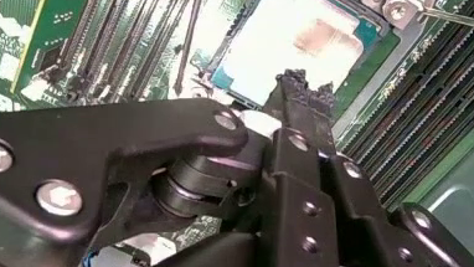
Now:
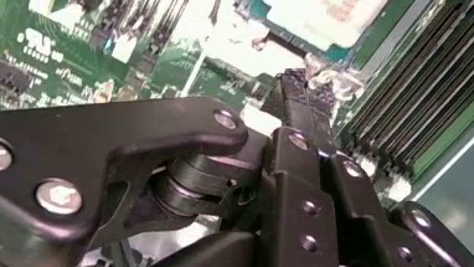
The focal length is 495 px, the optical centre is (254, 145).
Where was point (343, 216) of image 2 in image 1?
on the gripper
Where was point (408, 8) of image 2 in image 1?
[370, 79]
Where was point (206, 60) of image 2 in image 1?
hidden
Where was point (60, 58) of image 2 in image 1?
hidden
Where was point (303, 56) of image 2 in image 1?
hidden
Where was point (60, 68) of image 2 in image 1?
hidden
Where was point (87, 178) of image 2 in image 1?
on the gripper
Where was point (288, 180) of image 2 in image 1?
on the gripper
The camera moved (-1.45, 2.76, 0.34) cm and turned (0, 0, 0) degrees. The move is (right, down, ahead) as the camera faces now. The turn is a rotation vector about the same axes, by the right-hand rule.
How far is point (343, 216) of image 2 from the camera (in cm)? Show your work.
In image 1: it moves with the camera, so can't triangulate
Depth ≈ 10.8 cm
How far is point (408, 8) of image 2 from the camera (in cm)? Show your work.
In image 1: (370, 79)
Lens distortion: small
Corrected for the turn = (370, 79) rotated by (0, 0, 0) degrees = (370, 79)
Shift in y = 79 − 8 = 71 px
Pixels from centre = 79 − 145 = -66 px
Depth = (focal length × move down − pixels from centre × move ahead) / shift = (495 × 2.76 − (-66) × 0.34) / 71 = (1366.2 − (-22.44)) / 71 = 1388.64 / 71 = 19.6 cm
